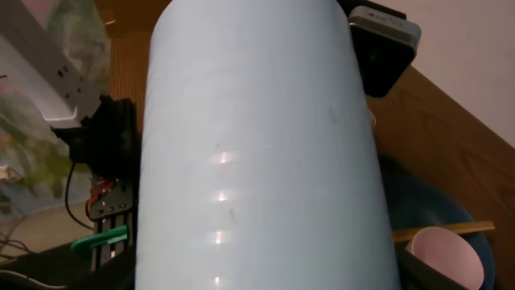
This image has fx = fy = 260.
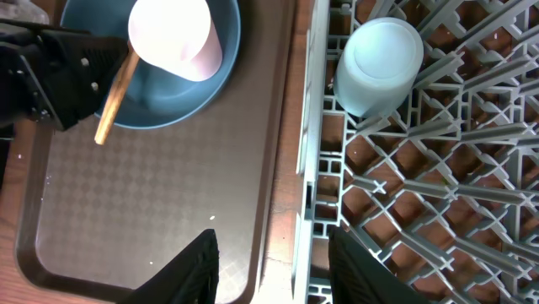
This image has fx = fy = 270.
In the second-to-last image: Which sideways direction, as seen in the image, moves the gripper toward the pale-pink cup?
right
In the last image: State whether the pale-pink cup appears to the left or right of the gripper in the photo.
left
